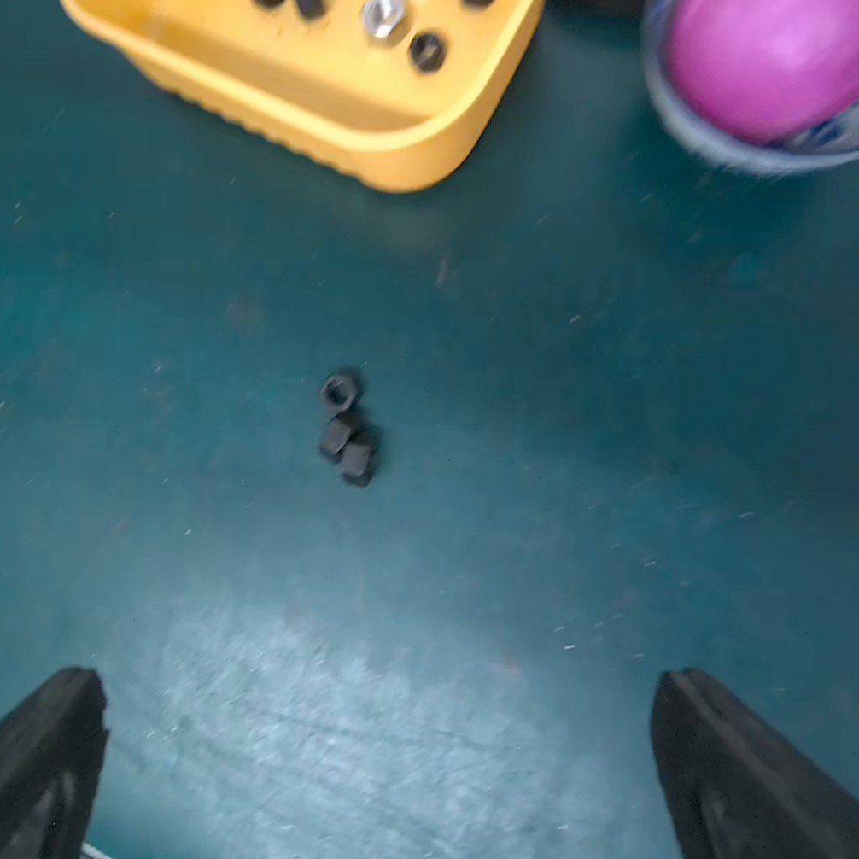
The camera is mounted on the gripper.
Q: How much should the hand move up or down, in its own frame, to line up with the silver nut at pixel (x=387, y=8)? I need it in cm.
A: It's 11.9 cm up.
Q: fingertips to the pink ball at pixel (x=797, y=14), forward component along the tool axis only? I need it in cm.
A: 18.4 cm or so.
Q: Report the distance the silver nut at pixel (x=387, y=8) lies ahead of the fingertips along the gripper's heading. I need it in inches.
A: Looks like 12.5 in.
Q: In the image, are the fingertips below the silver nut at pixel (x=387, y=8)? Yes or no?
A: Yes.
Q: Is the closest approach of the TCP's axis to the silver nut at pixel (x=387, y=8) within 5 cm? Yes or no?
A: No
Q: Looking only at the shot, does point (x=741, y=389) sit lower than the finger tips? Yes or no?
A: No.
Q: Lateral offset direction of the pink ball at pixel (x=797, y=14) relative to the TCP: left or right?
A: Should be right.
